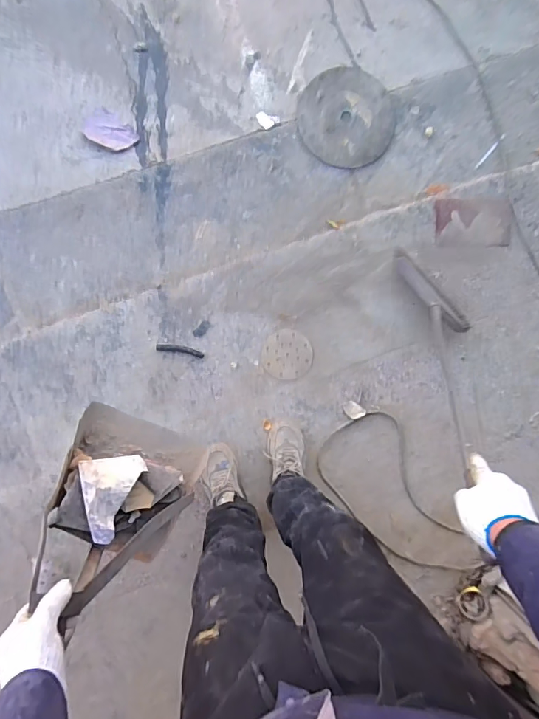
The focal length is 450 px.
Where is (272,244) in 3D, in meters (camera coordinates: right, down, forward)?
(0.009, -0.323, 1.251)

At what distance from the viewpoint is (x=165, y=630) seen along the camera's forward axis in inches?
50.20

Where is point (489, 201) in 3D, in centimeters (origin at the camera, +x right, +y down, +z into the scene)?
(63.5, -45.4, 128.2)

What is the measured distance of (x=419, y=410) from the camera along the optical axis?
1305 mm

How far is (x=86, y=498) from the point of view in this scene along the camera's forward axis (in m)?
0.889

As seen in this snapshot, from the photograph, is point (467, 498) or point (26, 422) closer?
point (467, 498)

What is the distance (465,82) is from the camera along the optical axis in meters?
1.283

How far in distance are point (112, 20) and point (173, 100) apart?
317mm

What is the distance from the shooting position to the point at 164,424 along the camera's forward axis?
4.066 feet

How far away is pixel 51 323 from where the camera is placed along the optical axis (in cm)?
120.4

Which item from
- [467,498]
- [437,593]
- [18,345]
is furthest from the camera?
[437,593]

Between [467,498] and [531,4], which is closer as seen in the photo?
[467,498]

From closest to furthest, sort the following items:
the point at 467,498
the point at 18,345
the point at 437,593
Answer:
1. the point at 467,498
2. the point at 18,345
3. the point at 437,593

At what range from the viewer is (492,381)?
1.315m

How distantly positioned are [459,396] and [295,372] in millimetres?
495

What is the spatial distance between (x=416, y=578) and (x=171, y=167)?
54.82 inches

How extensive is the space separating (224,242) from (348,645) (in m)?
0.997

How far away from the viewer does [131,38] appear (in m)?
1.278

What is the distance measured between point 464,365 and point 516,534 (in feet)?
2.888

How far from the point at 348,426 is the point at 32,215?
1.038 m

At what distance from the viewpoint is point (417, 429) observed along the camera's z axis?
1305mm

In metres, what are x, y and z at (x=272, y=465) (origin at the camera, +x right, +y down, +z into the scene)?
(0.009, 0.288, 1.211)
